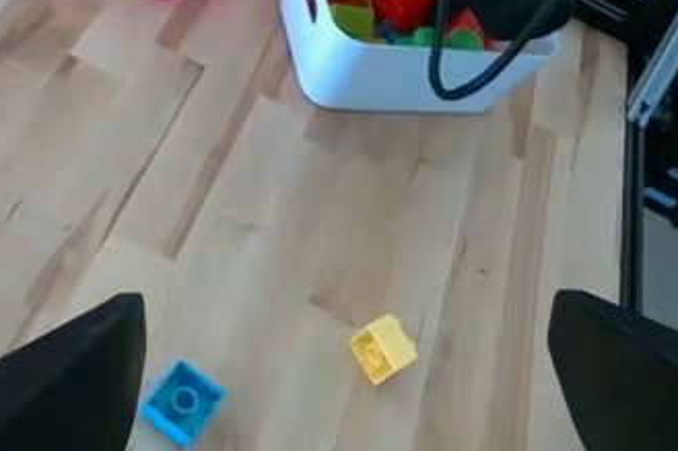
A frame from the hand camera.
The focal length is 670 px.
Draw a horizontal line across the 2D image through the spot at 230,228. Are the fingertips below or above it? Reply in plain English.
The fingertips appear below the spot at 230,228 in the 2D image.
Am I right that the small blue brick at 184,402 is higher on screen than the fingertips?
No.
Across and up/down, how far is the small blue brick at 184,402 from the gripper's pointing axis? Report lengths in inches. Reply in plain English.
To center the small blue brick at 184,402 on the tool axis, the gripper moves 2.7 inches to the left and 6.7 inches down.
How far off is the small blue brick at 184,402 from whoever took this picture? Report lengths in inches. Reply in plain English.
I'd estimate 14.2 inches.
